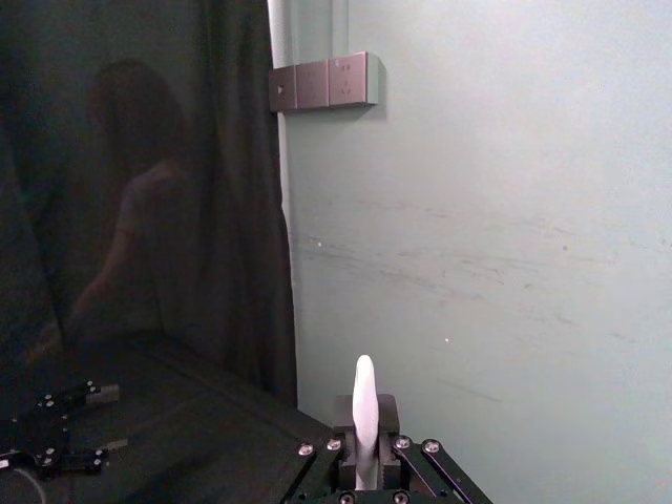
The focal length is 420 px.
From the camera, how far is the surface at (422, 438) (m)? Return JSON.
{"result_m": 0.861}
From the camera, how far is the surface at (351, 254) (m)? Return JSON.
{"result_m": 0.883}
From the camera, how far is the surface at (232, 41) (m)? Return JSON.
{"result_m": 0.840}
